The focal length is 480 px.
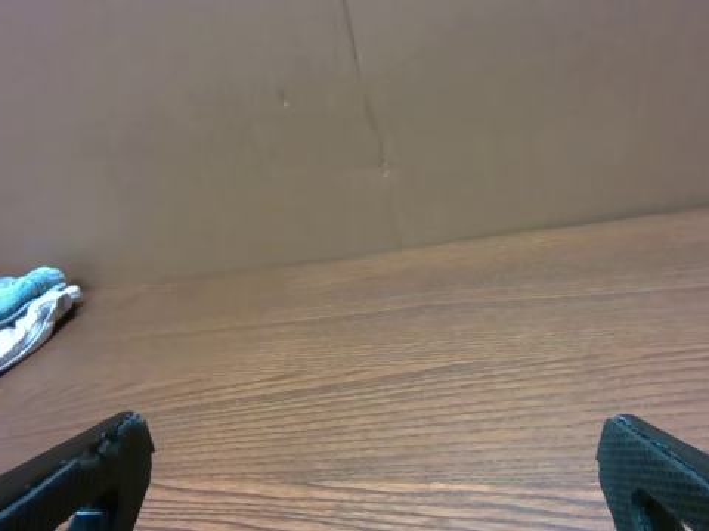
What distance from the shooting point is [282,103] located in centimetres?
58.2

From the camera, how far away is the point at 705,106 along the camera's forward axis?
0.49 meters

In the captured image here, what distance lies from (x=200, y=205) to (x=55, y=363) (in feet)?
0.88

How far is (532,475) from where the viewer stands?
291 millimetres

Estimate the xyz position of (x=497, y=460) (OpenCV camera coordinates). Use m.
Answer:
(0.093, 0.127, 0.308)

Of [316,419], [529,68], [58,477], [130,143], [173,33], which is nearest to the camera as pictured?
[58,477]

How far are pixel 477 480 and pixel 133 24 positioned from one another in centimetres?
60.4

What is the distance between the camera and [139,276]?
30.63 inches

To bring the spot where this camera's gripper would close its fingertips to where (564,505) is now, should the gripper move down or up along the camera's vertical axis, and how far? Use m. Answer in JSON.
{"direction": "down", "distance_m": 0.103}

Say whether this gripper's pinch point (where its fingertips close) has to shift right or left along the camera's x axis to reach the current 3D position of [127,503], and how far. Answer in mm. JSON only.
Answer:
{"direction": "left", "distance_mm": 45}

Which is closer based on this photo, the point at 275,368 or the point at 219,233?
the point at 275,368

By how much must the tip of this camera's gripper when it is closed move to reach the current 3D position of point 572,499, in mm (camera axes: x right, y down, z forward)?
(122, 101, 176)

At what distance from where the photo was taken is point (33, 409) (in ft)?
1.70

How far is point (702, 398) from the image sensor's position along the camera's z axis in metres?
0.31

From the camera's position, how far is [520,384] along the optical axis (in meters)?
0.36

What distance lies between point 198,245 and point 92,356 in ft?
0.68

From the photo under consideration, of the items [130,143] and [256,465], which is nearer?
[256,465]

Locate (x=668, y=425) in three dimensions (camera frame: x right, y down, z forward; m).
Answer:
(0.200, 0.102, 0.296)

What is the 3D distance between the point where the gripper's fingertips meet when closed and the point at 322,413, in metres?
0.31

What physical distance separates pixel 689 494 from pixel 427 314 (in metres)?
0.42

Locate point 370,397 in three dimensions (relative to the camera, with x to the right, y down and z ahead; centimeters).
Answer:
(1.3, 10.9, 39.6)

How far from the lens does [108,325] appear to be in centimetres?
66.9

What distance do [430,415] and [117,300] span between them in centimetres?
57.8

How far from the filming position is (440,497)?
295mm

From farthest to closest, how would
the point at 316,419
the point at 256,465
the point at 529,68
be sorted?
the point at 529,68 > the point at 316,419 > the point at 256,465

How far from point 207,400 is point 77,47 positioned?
0.47 m

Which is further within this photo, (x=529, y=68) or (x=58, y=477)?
(x=529, y=68)
